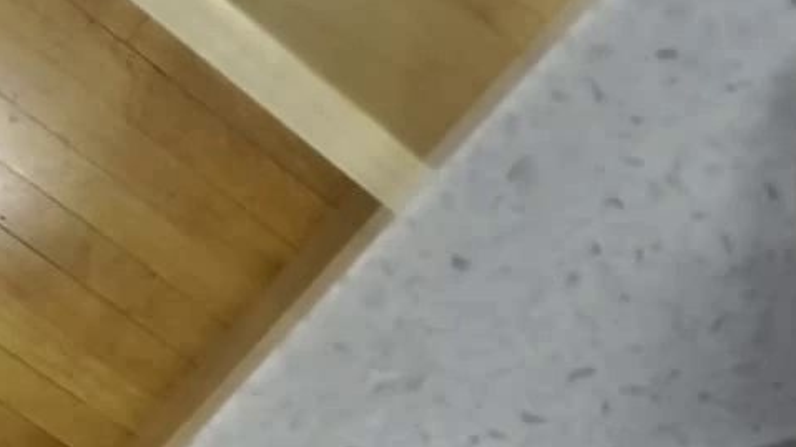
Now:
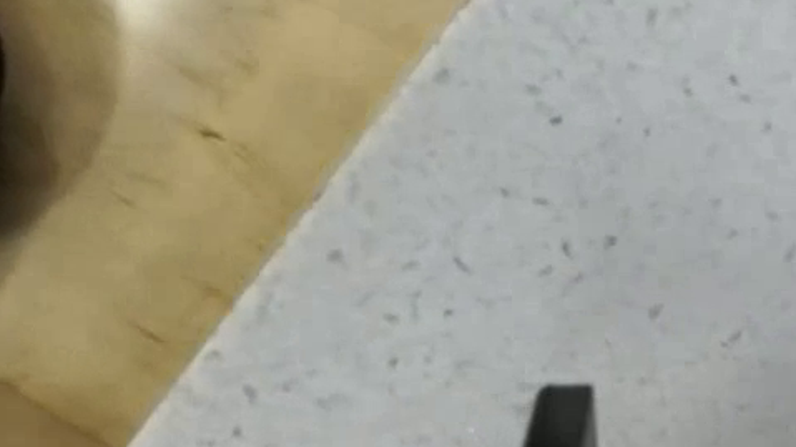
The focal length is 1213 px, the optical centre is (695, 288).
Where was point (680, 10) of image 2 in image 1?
out of view
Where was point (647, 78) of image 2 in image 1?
out of view
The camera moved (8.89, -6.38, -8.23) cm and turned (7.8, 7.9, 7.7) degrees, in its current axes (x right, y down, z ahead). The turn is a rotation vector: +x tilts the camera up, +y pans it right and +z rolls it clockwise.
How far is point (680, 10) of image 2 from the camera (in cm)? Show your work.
Match in image 1: out of view, so can't triangulate
Depth ≈ 21.5 cm
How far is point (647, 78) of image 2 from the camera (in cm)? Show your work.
Match in image 1: out of view, so can't triangulate
Depth ≈ 21.8 cm
